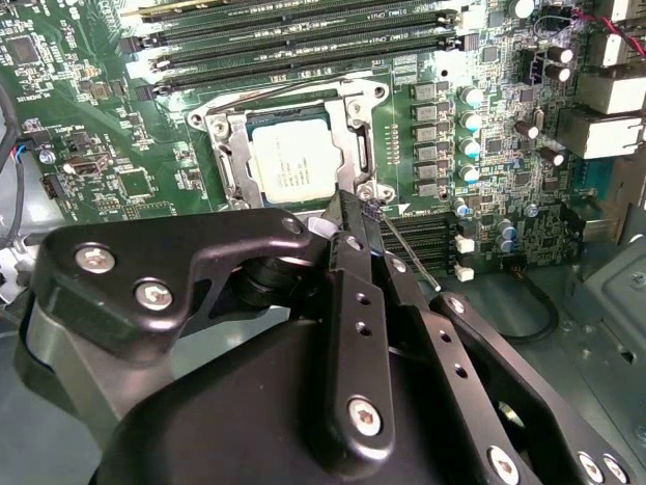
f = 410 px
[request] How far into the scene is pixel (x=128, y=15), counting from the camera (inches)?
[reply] Around 7.3 in.
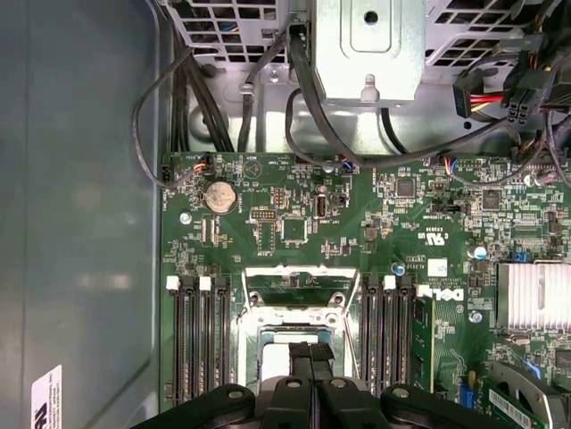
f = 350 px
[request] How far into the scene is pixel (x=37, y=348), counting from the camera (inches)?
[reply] Around 4.7 in.
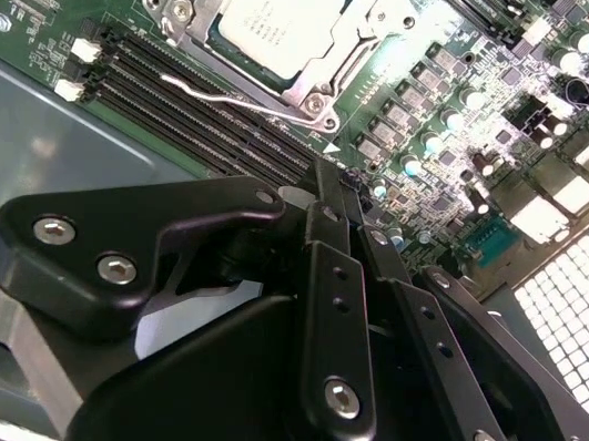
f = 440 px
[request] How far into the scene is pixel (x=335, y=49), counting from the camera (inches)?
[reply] Around 7.4 in.
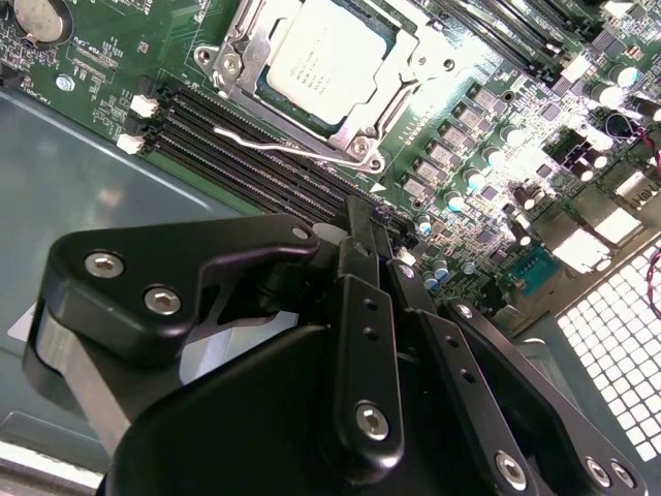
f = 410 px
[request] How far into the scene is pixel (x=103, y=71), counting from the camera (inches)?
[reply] Around 7.4 in.
